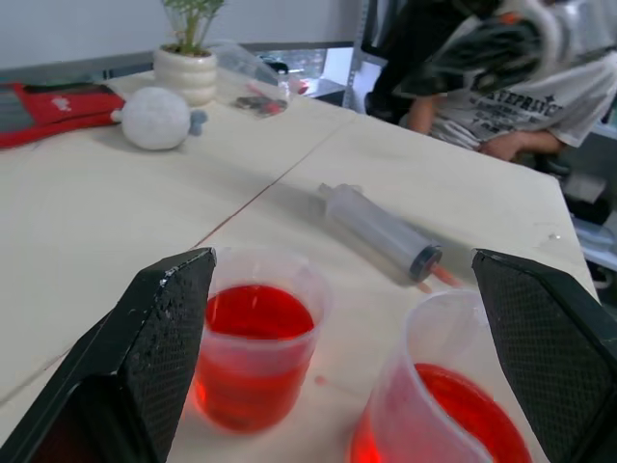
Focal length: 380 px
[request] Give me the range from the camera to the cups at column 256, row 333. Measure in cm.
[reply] 22.4 cm
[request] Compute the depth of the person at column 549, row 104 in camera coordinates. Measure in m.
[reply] 0.979 m
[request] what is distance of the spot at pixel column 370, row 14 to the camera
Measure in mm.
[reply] 1425 mm
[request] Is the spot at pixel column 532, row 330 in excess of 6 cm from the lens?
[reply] yep
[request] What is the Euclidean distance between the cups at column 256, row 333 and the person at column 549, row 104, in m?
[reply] 1.081 m
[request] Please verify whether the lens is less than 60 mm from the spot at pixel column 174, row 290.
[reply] nope
